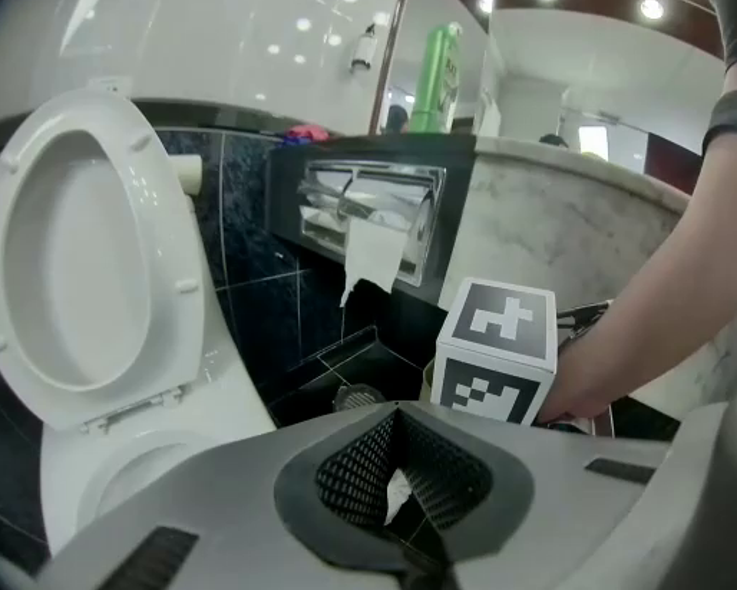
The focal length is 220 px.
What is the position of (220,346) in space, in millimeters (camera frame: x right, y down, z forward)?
(-303, 104, 400)

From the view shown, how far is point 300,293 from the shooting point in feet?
2.527

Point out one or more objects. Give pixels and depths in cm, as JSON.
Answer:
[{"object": "toilet paper dispenser", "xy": [356, 210], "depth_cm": 32.5}]

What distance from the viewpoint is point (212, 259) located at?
1.675ft

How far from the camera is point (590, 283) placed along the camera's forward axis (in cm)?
15.5

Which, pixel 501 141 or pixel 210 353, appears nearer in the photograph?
pixel 501 141

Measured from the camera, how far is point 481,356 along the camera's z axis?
0.331 ft

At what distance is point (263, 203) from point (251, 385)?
462 mm

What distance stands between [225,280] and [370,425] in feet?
2.055

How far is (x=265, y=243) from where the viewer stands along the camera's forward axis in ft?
1.986

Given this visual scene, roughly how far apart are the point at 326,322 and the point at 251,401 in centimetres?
61.8

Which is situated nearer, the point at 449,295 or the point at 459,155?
the point at 459,155

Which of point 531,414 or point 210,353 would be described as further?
point 210,353

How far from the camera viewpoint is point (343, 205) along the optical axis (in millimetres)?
352

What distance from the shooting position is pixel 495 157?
0.187m

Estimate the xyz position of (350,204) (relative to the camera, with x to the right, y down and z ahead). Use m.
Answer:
(-0.031, -0.147, 0.340)

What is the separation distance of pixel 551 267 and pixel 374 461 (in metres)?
0.236

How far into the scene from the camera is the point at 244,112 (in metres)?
0.400
